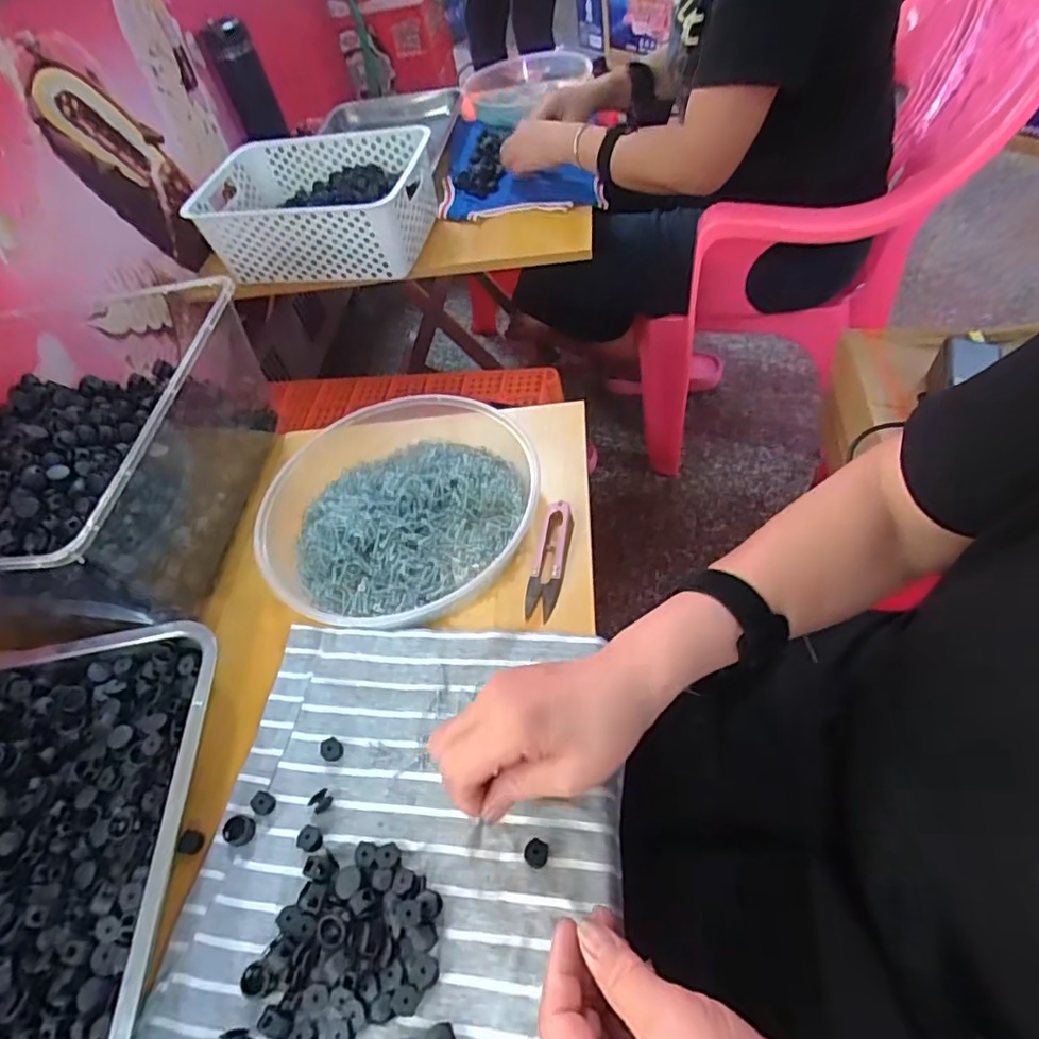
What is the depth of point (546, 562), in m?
0.476
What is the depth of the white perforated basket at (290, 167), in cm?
89.7
